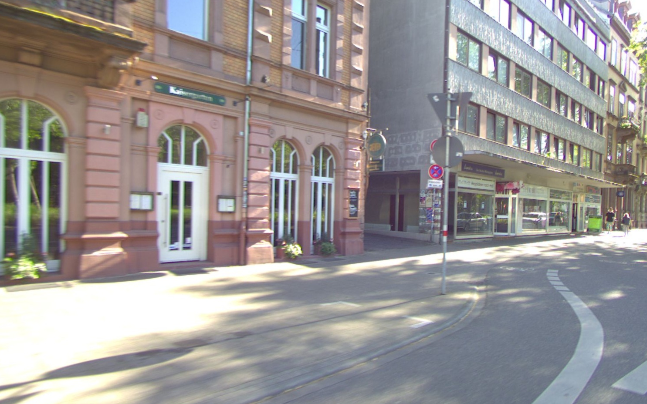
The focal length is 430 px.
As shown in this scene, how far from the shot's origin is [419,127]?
18614 mm

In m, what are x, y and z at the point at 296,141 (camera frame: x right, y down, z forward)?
(-0.77, -1.67, 12.51)

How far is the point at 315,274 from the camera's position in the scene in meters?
9.57

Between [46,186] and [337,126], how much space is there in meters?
7.77

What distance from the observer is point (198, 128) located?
34.7 feet

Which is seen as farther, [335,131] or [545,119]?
[545,119]

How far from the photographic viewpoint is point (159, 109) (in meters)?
9.76

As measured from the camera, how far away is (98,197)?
8.74m

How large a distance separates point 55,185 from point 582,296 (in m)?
10.4

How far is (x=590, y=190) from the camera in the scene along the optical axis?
3116 cm

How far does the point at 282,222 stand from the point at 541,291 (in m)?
7.84

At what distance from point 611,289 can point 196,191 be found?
9.38 meters

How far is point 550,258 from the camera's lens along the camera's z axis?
13.5 meters

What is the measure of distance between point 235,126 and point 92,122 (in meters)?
3.38

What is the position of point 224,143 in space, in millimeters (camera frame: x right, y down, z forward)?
(-2465, -1407, 10895)

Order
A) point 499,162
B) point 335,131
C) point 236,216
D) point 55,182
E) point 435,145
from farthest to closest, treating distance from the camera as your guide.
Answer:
point 499,162
point 335,131
point 236,216
point 55,182
point 435,145

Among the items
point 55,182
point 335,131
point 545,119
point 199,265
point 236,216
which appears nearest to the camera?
point 55,182

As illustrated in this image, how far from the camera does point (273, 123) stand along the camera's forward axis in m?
11.7

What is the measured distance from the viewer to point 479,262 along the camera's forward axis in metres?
12.6

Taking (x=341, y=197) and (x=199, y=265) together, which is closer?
(x=199, y=265)

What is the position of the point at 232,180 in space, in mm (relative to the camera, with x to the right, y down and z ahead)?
(-2323, -512, 11081)

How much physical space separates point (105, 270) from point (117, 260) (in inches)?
11.4
